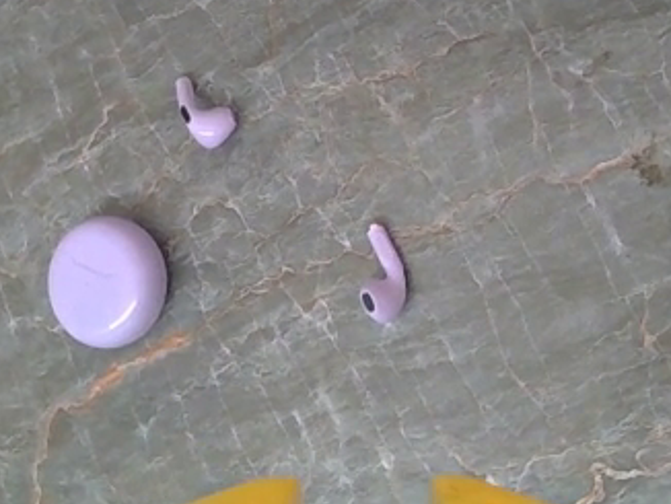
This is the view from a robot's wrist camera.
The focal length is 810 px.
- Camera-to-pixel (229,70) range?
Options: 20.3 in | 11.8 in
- 11.8 in
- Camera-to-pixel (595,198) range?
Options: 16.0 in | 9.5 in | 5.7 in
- 9.5 in
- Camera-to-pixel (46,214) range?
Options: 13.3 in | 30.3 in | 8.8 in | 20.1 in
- 13.3 in
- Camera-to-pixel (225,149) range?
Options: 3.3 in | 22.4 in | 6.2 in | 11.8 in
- 11.8 in
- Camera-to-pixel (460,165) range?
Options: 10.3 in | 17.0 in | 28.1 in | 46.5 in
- 10.3 in
